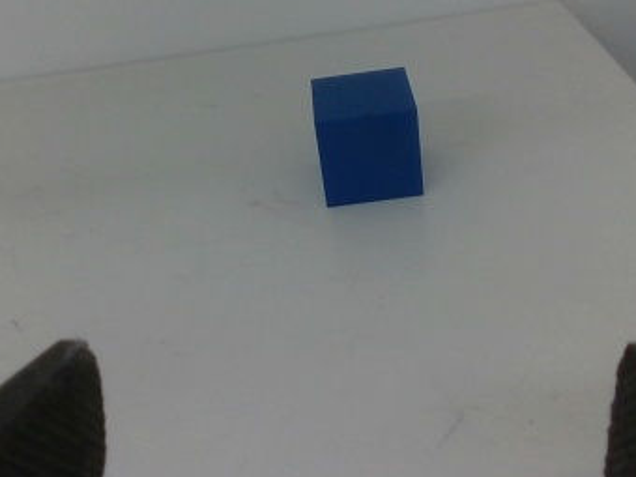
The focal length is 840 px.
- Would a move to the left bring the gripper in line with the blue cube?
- no
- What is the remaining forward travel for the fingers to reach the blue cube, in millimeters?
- 293mm
